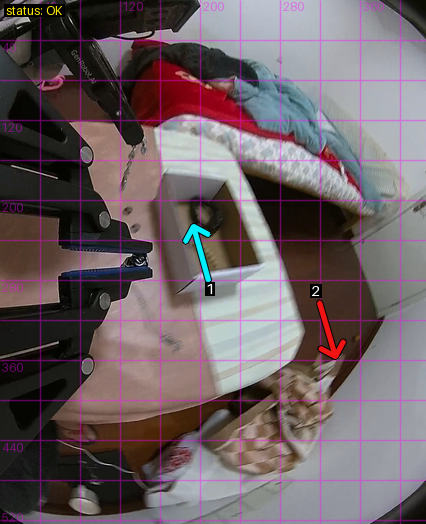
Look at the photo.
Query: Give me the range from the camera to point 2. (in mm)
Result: ~1108 mm.
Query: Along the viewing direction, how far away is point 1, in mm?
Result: ~369 mm.
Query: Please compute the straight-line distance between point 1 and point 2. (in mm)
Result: ~1319 mm.
